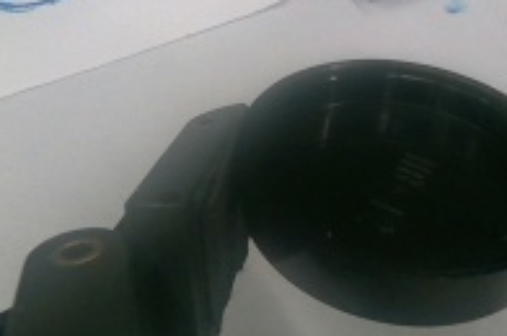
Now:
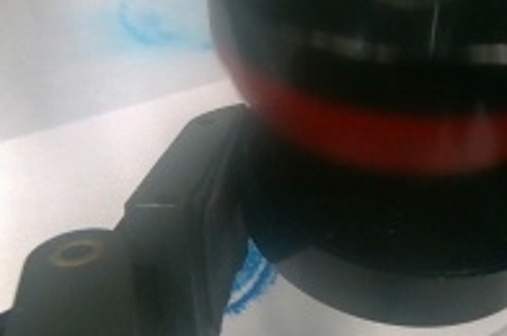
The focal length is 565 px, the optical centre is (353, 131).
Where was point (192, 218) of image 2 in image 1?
on the gripper
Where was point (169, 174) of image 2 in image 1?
on the gripper
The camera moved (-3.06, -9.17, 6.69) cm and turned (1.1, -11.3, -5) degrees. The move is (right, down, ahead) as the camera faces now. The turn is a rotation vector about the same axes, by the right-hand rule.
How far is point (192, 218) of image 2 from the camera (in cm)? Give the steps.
Same point in image 1: it moves with the camera, so can't triangulate
Estimated depth ~ 6.9 cm
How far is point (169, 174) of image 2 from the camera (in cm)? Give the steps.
Same point in image 1: it moves with the camera, so can't triangulate
Estimated depth ~ 7.5 cm
